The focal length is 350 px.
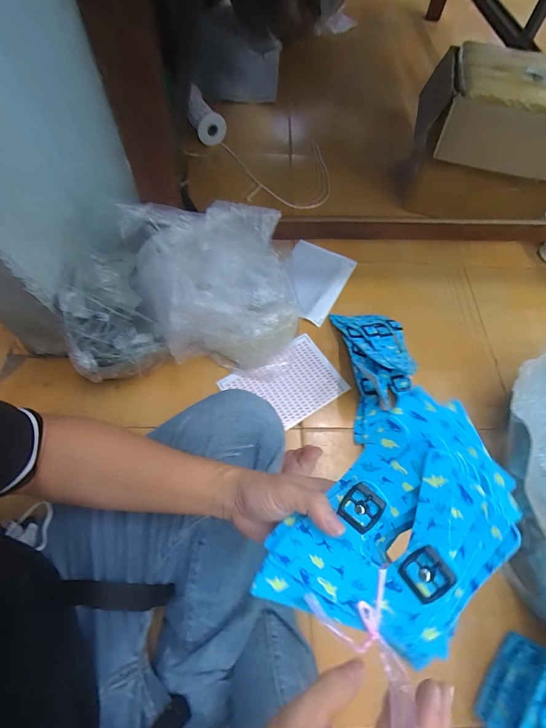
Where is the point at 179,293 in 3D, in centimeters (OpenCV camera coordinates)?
(-14.2, -10.6, 52.3)

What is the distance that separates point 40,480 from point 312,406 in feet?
1.479

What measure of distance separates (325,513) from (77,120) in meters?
0.621

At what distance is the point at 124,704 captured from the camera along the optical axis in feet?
1.102

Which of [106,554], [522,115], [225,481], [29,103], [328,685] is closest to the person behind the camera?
[328,685]

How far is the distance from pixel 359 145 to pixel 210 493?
1.322 metres

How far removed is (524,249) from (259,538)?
954mm

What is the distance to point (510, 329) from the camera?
29.22 inches

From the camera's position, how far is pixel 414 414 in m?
0.291

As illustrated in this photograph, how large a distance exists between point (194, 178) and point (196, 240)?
507 millimetres

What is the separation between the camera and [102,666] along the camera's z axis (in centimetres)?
32.9

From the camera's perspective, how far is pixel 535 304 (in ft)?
2.536

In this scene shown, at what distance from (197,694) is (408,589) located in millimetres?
321

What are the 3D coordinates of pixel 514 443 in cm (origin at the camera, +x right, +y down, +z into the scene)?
(40.1, 13.2, 57.3)

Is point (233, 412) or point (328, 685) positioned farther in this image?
point (233, 412)

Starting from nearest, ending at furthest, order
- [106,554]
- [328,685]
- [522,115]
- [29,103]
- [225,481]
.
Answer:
1. [328,685]
2. [225,481]
3. [106,554]
4. [29,103]
5. [522,115]

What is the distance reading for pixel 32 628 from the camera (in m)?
0.274

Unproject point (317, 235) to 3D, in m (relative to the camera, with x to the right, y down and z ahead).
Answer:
(0.079, -0.228, 0.611)

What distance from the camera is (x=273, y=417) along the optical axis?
430 mm

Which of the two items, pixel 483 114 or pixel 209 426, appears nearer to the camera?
pixel 209 426

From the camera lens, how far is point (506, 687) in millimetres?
445

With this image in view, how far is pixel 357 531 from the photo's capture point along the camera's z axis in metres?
0.275
